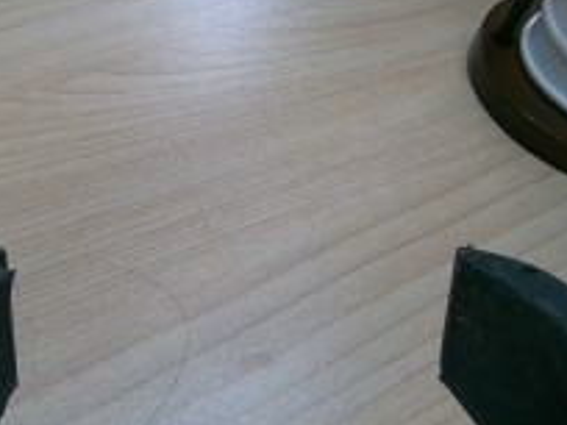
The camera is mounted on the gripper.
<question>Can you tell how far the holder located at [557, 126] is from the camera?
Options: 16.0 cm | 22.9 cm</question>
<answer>22.9 cm</answer>
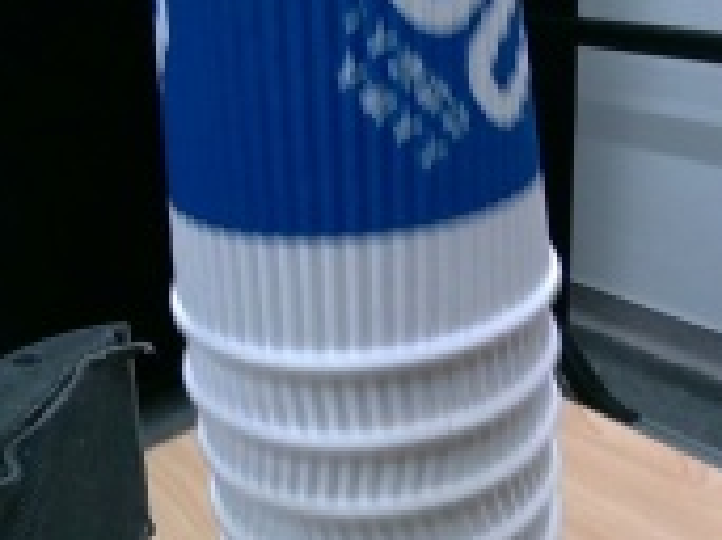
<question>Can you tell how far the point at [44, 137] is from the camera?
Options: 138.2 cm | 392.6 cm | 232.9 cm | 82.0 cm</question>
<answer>138.2 cm</answer>
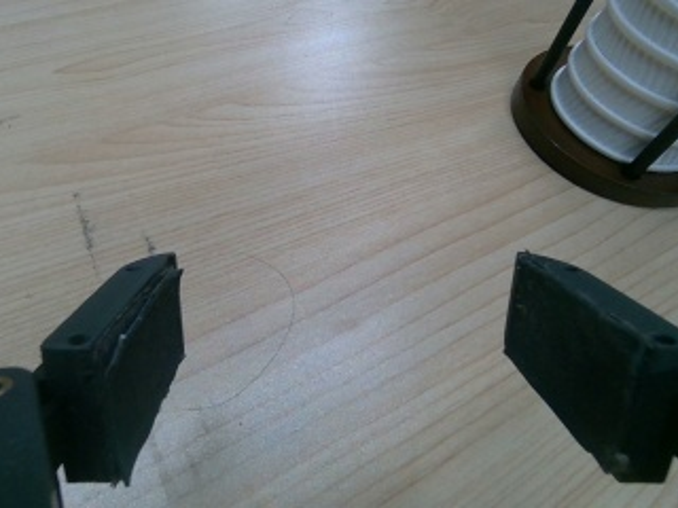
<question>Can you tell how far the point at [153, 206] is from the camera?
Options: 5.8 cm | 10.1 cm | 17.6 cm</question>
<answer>17.6 cm</answer>
